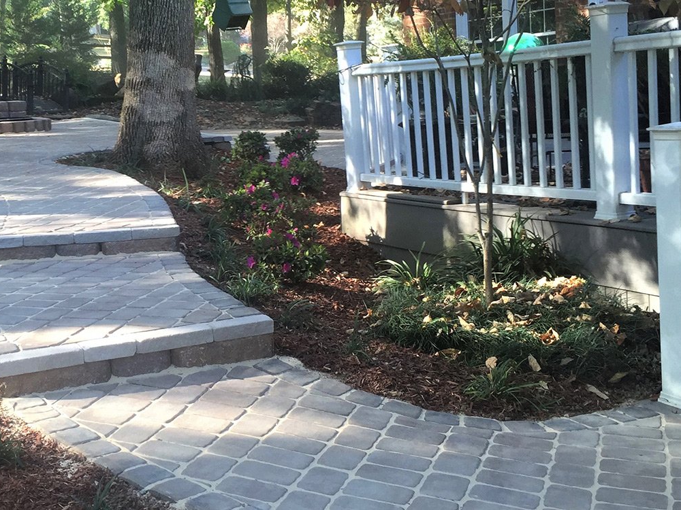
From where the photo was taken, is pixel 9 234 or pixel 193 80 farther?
pixel 193 80

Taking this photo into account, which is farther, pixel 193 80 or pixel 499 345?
pixel 193 80

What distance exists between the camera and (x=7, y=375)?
381 centimetres

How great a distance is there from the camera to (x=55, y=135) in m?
13.7

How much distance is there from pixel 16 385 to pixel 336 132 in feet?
42.6

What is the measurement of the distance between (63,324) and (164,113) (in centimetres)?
454

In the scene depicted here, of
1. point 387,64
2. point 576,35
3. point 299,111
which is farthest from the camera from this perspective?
point 299,111

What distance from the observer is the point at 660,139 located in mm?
3762

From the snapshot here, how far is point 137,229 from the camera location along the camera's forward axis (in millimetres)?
6119

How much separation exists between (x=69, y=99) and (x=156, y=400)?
16.4 m

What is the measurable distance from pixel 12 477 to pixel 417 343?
2265 millimetres

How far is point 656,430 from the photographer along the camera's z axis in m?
3.73

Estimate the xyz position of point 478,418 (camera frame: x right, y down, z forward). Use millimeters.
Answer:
(590, 704, 3888)

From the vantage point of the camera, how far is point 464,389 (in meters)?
4.12

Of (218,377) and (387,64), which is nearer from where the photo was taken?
(218,377)

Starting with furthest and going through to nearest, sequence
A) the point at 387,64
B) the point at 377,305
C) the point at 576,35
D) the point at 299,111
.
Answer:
the point at 299,111
the point at 576,35
the point at 387,64
the point at 377,305

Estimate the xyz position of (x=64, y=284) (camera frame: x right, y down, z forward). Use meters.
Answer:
(-1.66, 0.18, 5.25)

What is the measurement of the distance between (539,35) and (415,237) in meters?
6.28

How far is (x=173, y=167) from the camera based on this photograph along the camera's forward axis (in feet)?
28.4

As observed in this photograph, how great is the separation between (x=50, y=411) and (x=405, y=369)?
169cm

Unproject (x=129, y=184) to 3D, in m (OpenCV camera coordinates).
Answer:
(-1.93, -0.64, 8.02)

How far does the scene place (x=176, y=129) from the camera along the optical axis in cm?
867

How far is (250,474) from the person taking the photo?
320 centimetres
